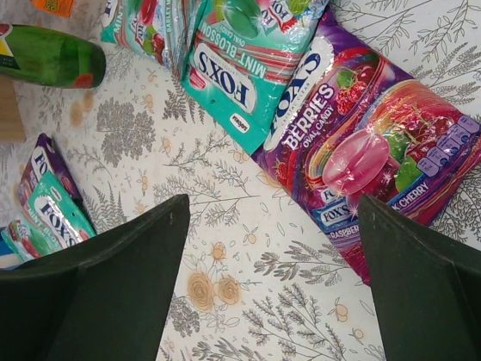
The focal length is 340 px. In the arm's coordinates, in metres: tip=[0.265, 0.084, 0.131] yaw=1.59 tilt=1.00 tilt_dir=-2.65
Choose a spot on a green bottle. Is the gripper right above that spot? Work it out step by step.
Green bottle: at (40, 55)
Going straight down, the gripper lands at: (353, 184)
Offset right in the image ≈ -0.353 m
Offset up in the image ≈ 0.128 m
Image right, in the arm's axes = (cos(yaw), sin(yaw)) = (cos(1.59), sin(1.59)) = (-0.019, 1.000)
Image up, in the arm's axes = (-sin(yaw), cos(yaw)) = (-1.000, -0.019)
Move = offset right · image right + offset up · image up = -0.353 · (-0.019, 1.000) + 0.128 · (-1.000, -0.019) = (-0.121, -0.355) m
New position = tip + move = (0.265, 0.084) + (-0.121, -0.355) = (0.144, -0.271) m
Length of the move = √((-0.121)² + (-0.355)²) = 0.375 m
Lined up (within 0.02 m)? 0.375 ≥ 0.02, so no
